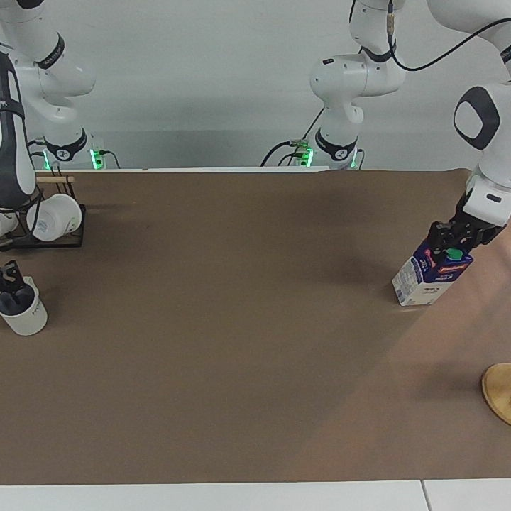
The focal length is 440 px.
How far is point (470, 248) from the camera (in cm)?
84.9
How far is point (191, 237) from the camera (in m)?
1.110
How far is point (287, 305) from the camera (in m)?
1.000
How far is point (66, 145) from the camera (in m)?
1.255
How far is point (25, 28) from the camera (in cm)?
95.0
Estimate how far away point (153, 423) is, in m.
0.840
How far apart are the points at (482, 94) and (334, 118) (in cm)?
55.5
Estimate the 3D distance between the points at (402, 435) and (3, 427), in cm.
76.3
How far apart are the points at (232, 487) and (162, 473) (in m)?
0.127
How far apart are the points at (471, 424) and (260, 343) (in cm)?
43.4
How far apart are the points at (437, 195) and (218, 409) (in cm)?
85.4
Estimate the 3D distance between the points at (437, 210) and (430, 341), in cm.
40.5
